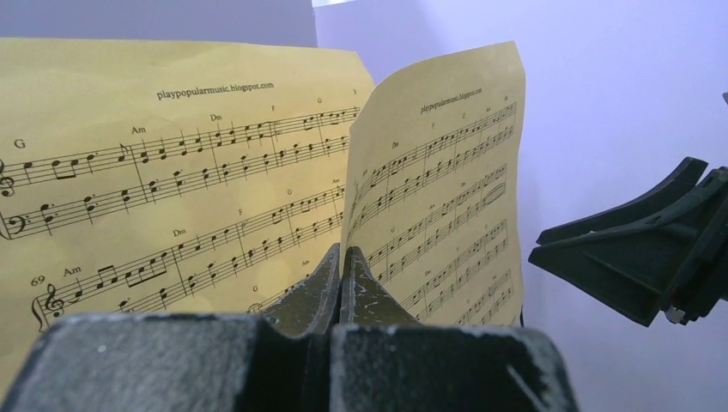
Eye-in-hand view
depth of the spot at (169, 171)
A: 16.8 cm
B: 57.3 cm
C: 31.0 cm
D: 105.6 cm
A: 16.8 cm
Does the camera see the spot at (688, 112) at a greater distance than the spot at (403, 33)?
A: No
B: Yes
A: No
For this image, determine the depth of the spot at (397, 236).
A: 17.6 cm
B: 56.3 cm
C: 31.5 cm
A: 17.6 cm
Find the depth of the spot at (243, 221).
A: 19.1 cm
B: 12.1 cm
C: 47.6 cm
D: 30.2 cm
A: 19.1 cm
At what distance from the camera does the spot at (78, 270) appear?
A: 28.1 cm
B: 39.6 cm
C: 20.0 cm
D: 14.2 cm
D: 14.2 cm
